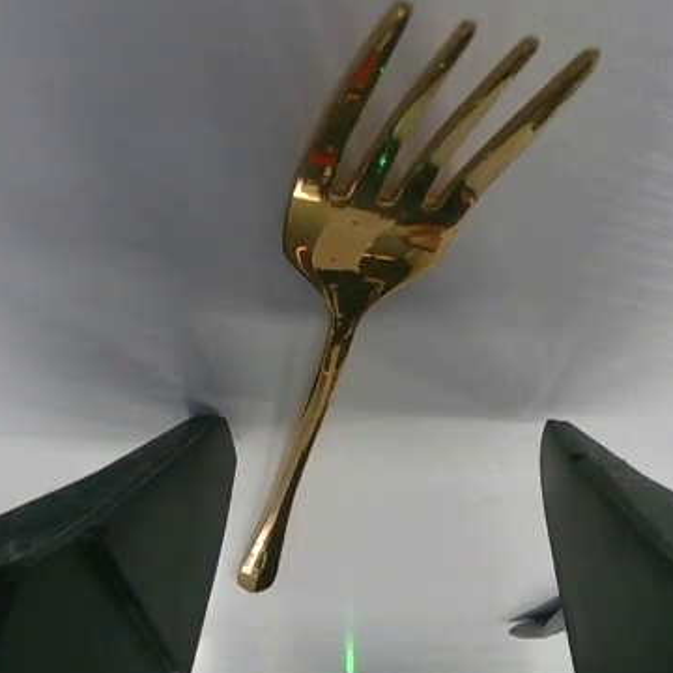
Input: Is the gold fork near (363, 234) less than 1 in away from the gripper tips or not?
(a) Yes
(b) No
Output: (b)
